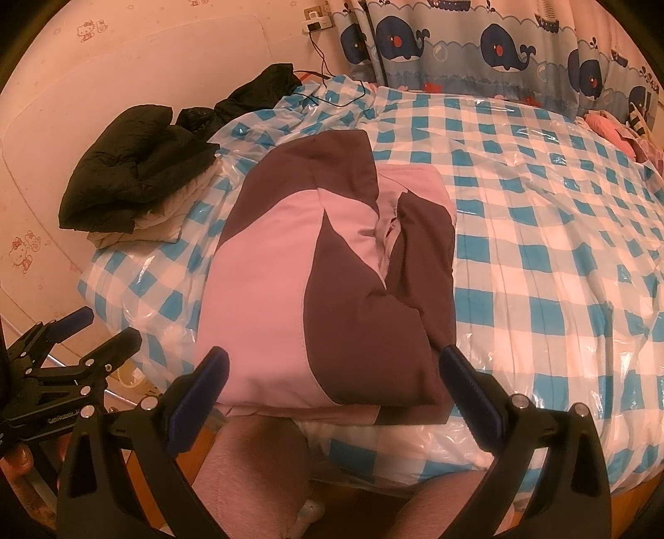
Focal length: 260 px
Which one's further back, pixel x=254, y=323 or pixel x=446, y=138? Tell me briefly.
Pixel x=446, y=138, I'd say.
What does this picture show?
A folded two-tone garment lies on a checked bed cover, with black gripper arms in the foreground and a pile of clothes and a whale-patterned curtain behind.
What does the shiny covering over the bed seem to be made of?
It seems to be made of plastic sheeting.
Depth of the folded jacket near x=324, y=281 from the viewer? Tell me briefly.
Somewhere near 19.6 cm.
How far would I have to move to get from pixel x=372, y=213 to the folded jacket near x=324, y=281 in a straight line? Tell me briefly.
About 10.2 cm, straight-line.
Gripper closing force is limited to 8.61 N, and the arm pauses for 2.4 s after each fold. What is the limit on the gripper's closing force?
The gripper's closing force is limited to 8.61 N.
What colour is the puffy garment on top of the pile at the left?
Black or very dark
